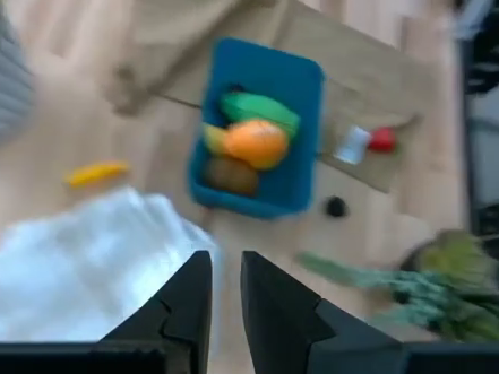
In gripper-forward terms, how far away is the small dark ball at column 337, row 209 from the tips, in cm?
30.2 centimeters.
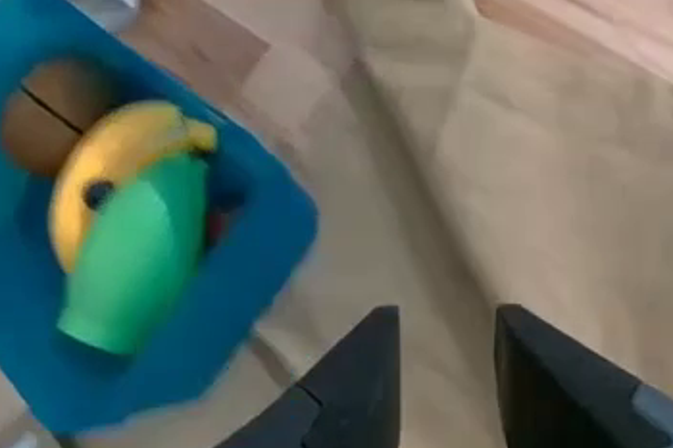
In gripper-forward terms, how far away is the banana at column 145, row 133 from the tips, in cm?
18.7 centimeters.
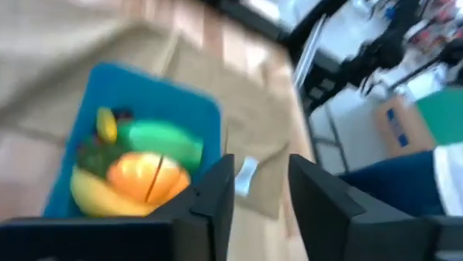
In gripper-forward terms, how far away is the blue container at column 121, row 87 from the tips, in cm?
14.2 centimeters.
